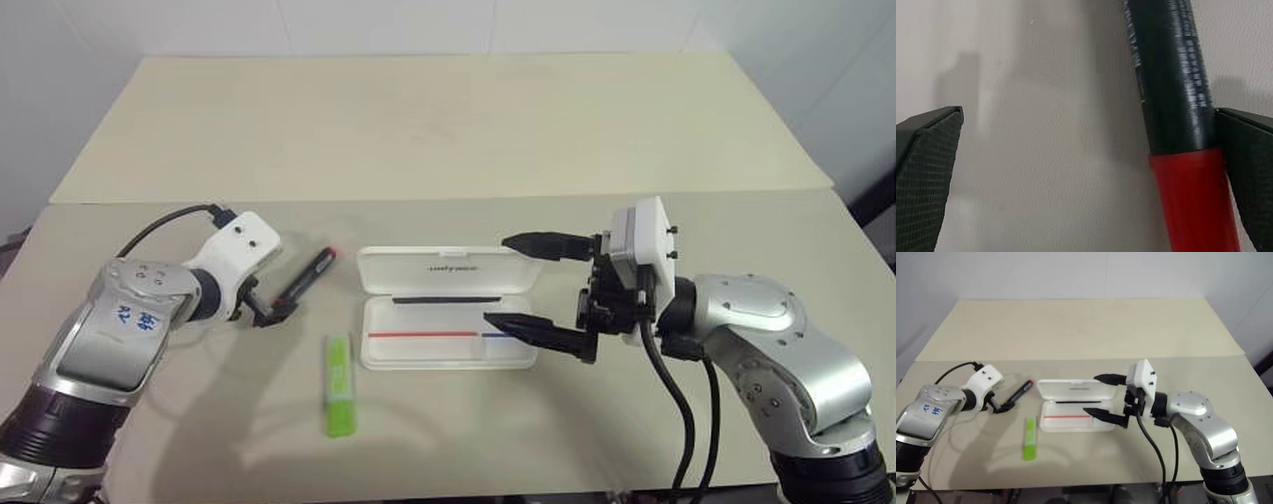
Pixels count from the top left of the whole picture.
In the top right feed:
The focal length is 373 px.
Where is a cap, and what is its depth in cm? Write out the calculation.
Position in the image: (1194, 217)
Opposite edges: (1166, 223), (1232, 210)
Size in the image = sqrt((1232 - 1166)^2 + (223 - 210)^2) = 67 px
Actual size ≈ 1.7 cm
Depth = focal length * actual size / size in the image = 373 * 1.7 / 67 = 9.5 cm
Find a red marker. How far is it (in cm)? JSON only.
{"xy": [1174, 51], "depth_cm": 9.5}
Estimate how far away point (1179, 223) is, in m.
0.092
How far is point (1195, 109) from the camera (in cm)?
9.3
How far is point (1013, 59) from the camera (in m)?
0.124
